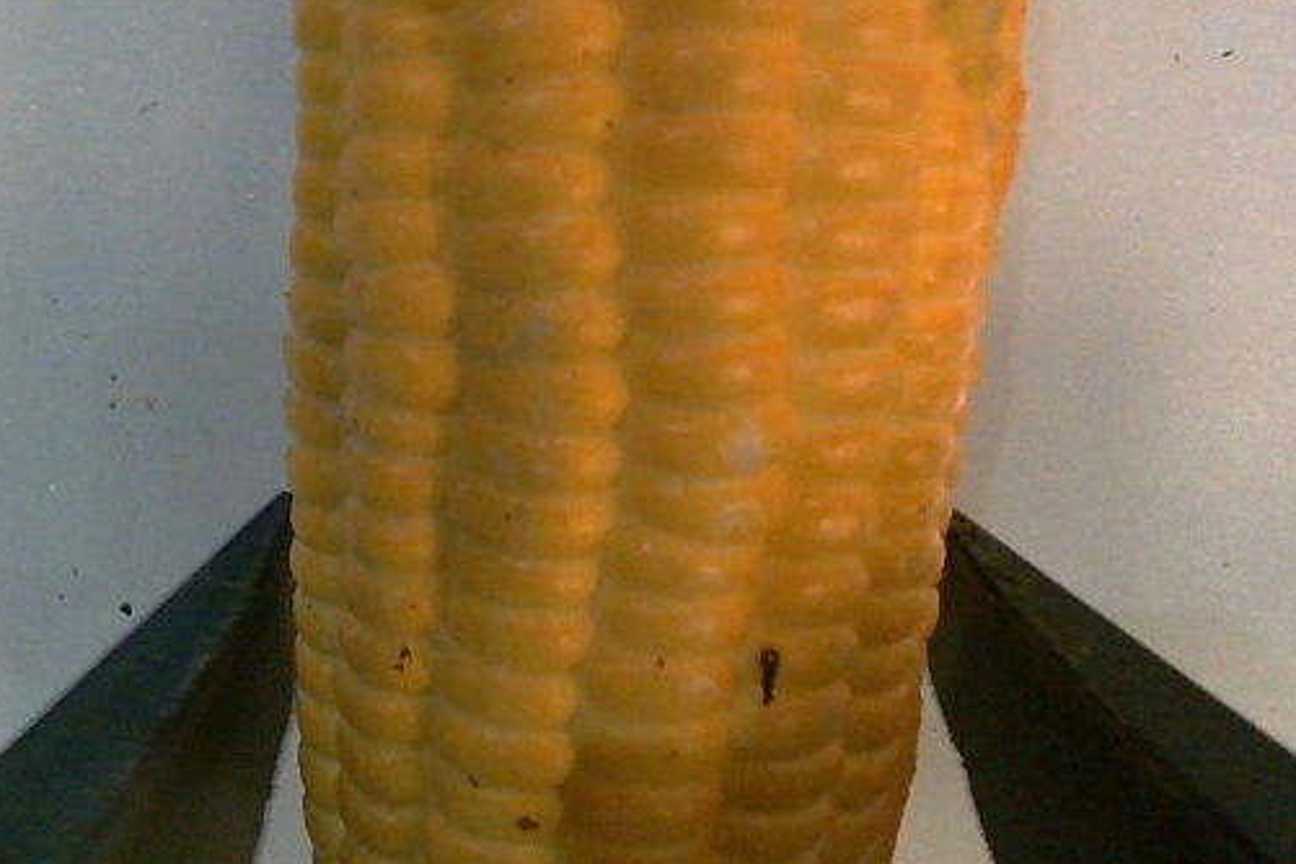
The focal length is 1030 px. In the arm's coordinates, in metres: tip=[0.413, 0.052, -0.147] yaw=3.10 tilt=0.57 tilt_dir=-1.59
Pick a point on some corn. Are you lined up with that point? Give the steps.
Corn: pixel (655, 298)
Going straight down, the gripper lands at: (604, 537)
Offset right in the picture ~ 0.000 m
Offset up in the picture ~ 0.021 m
Picture right, in the arm's axes = (cos(yaw), sin(yaw)) = (cos(3.10), sin(3.10)) = (-0.999, 0.042)
Picture up, in the arm's axes = (-sin(yaw), cos(yaw)) = (-0.042, -0.999)
Move = offset right * picture right + offset up * picture up = 0.000 * (-0.999, 0.042) + 0.021 * (-0.042, -0.999) = (-0.001, -0.021) m
New position = tip + move = (0.413, 0.052) + (-0.001, -0.021) = (0.412, 0.031) m
Distance to move = sqrt((-0.001)**2 + (-0.021)**2) = 0.021 m
Lined up (within 0.02 m)? 0.021 >= 0.02, so no
